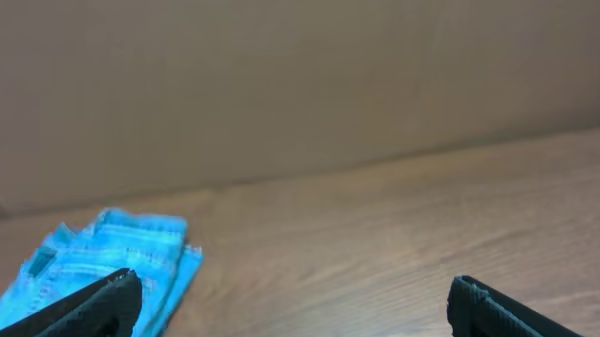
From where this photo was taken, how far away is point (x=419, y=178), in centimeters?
Somewhere near 66.6 centimeters.
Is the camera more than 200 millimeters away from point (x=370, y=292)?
Yes
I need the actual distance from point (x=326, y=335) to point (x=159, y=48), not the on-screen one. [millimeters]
roughly 472 millimeters
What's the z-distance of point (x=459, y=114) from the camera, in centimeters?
Maybe 68.9 centimeters.
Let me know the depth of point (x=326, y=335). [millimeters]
It's about 401 millimeters away.
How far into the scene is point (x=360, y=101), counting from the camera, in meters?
It's 0.618 meters away.
